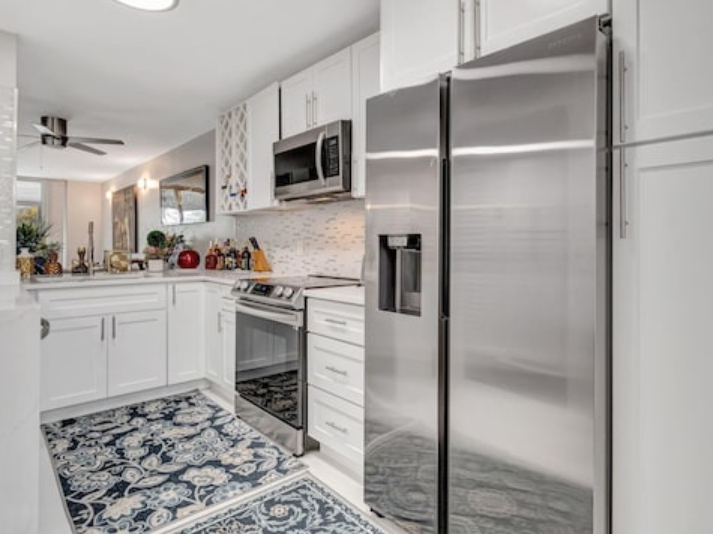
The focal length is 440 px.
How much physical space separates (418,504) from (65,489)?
1.67 metres

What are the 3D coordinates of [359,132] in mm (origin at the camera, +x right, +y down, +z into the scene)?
(18, -761, 2439)

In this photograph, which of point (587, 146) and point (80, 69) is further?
point (80, 69)

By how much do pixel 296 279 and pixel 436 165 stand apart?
164cm

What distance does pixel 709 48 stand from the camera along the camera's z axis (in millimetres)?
1034

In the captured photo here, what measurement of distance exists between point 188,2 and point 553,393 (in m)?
2.38

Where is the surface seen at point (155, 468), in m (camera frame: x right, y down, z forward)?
(-1.04, 1.04, 2.34)

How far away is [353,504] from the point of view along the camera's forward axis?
2.01 meters

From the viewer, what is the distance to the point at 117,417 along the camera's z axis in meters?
3.06

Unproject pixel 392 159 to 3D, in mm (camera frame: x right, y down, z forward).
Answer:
(148, -440, 1765)

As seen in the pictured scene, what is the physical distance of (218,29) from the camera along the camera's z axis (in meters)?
2.45

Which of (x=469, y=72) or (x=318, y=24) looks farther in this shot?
(x=318, y=24)

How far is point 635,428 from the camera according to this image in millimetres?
1204

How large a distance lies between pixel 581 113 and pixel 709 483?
38.9 inches

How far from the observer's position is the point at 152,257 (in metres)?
3.99

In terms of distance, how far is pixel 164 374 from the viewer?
342cm

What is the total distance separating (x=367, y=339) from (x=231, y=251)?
2.56m

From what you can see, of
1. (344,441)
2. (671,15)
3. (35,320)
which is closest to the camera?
(671,15)

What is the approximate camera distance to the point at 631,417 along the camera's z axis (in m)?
1.21

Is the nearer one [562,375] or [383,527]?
[562,375]

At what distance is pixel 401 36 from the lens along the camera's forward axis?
183 cm

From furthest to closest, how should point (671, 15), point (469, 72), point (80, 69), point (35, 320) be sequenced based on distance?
1. point (80, 69)
2. point (35, 320)
3. point (469, 72)
4. point (671, 15)

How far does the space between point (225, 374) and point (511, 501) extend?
7.75ft
